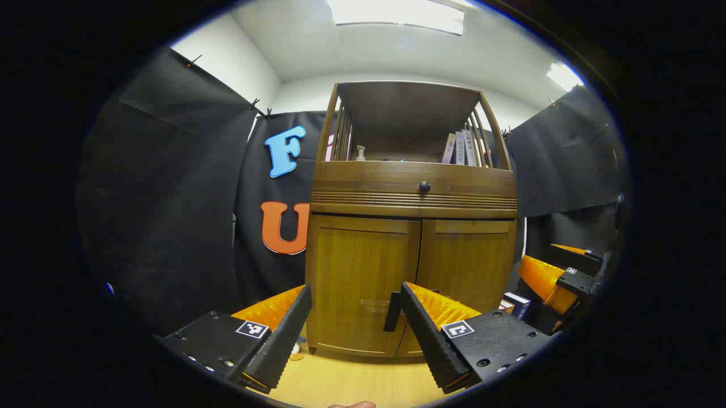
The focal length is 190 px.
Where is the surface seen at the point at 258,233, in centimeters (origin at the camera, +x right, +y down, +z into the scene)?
(-51.5, 15.2, 80.4)

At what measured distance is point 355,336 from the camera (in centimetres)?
36.6

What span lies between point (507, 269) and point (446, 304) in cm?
40.8

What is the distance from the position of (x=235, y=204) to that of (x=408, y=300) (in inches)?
38.02

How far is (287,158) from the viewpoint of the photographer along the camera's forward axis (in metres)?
0.891

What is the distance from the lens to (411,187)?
15.57 inches

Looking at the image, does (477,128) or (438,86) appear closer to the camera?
(438,86)

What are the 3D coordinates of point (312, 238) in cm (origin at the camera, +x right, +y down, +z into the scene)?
(-11.1, 8.1, 40.3)

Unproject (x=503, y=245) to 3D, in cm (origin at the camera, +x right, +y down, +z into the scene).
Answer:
(35.4, 10.7, 34.0)

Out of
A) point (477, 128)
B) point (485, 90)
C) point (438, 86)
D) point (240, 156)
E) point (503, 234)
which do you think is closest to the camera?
point (503, 234)

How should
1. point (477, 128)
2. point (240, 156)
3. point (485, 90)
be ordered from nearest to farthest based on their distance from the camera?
point (477, 128), point (240, 156), point (485, 90)

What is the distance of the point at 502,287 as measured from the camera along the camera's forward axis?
0.318 metres

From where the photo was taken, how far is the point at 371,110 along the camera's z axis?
0.672 meters

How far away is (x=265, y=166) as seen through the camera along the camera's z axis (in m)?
0.878

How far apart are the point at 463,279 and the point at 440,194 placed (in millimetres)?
236

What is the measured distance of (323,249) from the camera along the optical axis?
1.307 feet

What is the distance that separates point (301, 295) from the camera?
0.117 m

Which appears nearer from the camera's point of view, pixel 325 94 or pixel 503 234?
pixel 503 234

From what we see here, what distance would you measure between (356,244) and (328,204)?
0.401 ft

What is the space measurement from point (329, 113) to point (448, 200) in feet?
1.489

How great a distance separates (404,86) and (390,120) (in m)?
0.217

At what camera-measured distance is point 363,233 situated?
0.394 m
